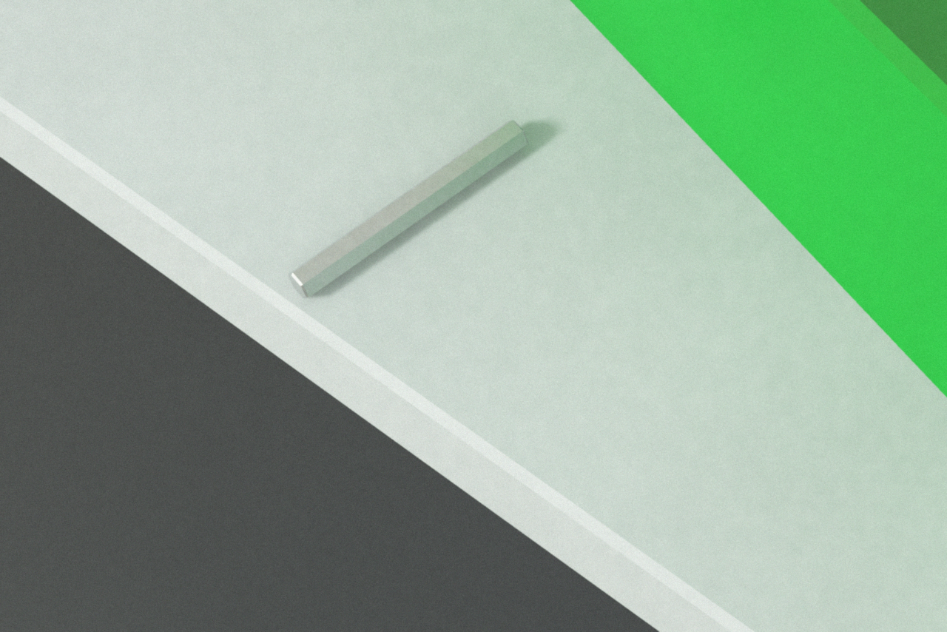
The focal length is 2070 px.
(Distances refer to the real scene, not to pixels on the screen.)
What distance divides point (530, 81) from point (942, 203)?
0.107 metres

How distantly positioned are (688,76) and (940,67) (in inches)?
2.27

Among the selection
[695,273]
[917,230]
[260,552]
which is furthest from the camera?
[260,552]

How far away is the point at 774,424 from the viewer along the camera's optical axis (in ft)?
1.330

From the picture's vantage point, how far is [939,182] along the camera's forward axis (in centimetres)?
36.3

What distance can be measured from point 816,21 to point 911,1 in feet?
0.288

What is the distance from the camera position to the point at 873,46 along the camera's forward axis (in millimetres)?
356

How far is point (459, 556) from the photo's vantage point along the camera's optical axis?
1160mm

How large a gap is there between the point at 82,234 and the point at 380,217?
86.0cm

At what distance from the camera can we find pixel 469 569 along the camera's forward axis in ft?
3.793

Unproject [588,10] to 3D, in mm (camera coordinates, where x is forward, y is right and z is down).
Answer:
(445, 25, -66)

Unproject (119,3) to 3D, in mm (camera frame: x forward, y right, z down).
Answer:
(450, -77, -68)

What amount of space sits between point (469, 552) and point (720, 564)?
77.4 centimetres

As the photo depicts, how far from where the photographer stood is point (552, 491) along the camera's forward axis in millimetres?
400

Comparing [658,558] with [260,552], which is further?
[260,552]

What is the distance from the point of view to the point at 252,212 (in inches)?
16.79

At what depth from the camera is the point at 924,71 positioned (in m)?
0.353

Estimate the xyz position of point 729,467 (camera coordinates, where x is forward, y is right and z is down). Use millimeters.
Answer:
(401, 50, 29)

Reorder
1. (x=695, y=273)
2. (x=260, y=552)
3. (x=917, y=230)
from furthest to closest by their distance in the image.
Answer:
(x=260, y=552), (x=695, y=273), (x=917, y=230)

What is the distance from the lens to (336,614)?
114.4 centimetres

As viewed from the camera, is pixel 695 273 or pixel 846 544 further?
pixel 695 273

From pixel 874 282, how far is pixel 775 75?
0.047 meters
